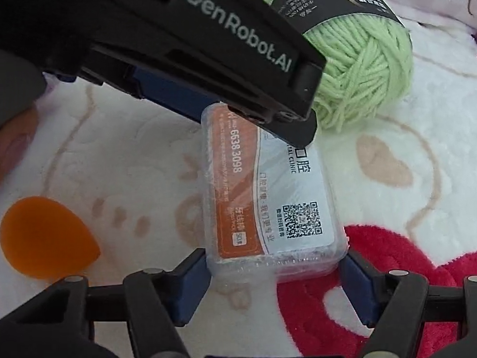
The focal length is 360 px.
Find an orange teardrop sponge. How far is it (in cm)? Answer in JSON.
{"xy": [44, 241], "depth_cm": 13.7}
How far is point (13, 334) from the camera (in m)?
0.053
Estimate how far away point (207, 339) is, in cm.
14.5
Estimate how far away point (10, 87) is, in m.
0.070
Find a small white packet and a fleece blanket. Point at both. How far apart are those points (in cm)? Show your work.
Small white packet: pixel (272, 223), depth: about 13.2 cm
Fleece blanket: pixel (447, 188), depth: about 19.1 cm
Offset in the image plane: about 10.1 cm
Depth offset = 19.1 - 13.2 = 5.9 cm
Total distance = sqrt(offset in the image plane^2 + depth offset^2) = sqrt(10.1^2 + 5.9^2) = 11.7 cm
